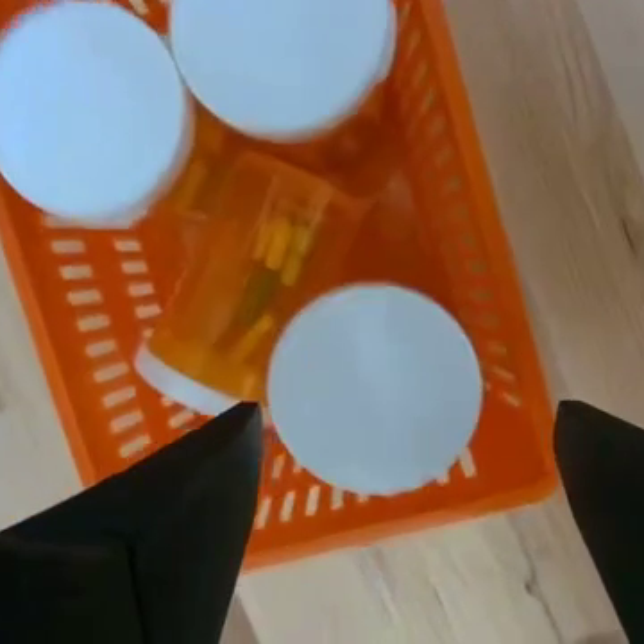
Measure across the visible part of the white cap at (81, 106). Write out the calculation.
Real size ~ 4.5 cm
Edge pixels: (4, 33), (165, 186)
Size in pixels = sqrt((165 - 4)**2 + (186 - 33)**2) = 222 px
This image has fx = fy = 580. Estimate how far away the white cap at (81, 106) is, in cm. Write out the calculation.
Depth = focal length * real size / size in pixels = 580 * 4.5 / 222 = 11.8 cm
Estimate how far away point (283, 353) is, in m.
0.121
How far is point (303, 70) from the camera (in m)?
0.116
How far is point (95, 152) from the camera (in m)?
0.121
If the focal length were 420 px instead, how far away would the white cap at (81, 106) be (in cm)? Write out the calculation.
Depth = focal length * real size / size in pixels = 420 * 4.5 / 222 = 8.5 cm
